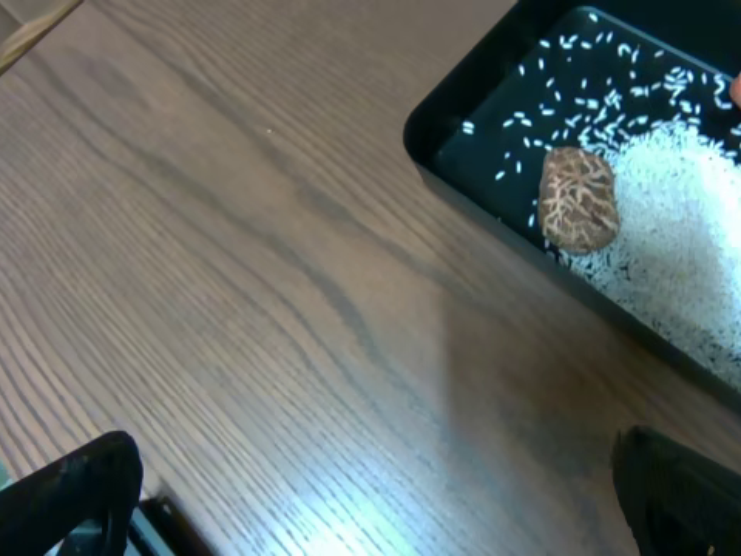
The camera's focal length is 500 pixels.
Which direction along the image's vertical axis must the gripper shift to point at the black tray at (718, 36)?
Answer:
Up
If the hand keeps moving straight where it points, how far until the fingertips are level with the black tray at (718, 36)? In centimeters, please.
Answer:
About 24.8 cm
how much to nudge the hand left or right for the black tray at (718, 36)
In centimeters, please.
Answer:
Right: 19.7 cm
